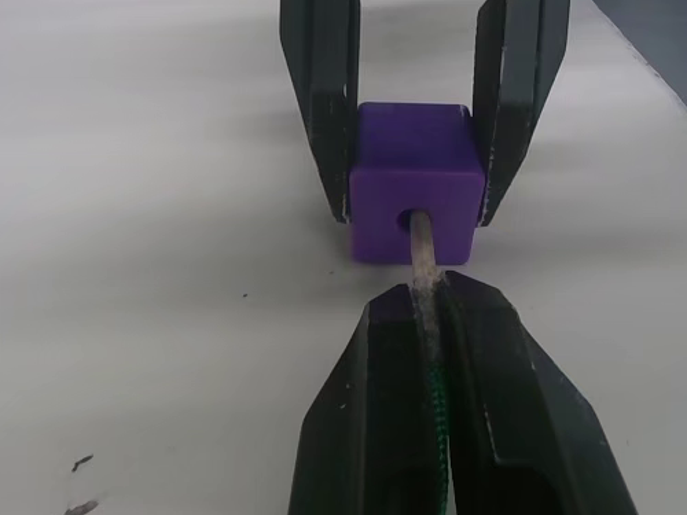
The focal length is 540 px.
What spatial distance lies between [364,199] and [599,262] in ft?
0.20

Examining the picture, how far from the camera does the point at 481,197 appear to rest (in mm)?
117

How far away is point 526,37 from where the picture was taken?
0.10 meters

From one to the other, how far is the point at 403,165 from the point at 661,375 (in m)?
0.07

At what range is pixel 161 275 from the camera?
0.460ft

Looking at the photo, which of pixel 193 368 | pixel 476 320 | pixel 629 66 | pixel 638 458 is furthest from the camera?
pixel 629 66

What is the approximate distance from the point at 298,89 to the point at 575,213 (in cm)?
8.0

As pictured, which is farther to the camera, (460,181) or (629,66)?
(629,66)

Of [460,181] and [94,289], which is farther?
[94,289]

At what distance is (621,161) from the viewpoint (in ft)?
0.51

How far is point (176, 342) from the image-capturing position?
125mm

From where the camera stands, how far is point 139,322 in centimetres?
13.0

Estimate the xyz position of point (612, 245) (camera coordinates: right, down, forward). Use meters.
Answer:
(0.067, -0.003, 0.131)

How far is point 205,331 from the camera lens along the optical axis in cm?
12.6

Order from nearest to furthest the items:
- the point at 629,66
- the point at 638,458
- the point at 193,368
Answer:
the point at 638,458
the point at 193,368
the point at 629,66

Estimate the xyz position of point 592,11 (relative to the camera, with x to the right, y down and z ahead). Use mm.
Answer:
(107, -105, 222)

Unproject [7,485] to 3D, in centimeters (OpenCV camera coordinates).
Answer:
(-6.4, 4.3, 10.7)

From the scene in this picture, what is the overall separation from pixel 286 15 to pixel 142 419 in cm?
8.7

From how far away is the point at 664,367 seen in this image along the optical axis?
0.354 feet

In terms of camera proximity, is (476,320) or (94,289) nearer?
(476,320)

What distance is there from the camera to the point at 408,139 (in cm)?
12.0

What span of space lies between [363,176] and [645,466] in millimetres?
77

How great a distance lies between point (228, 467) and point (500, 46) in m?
0.10
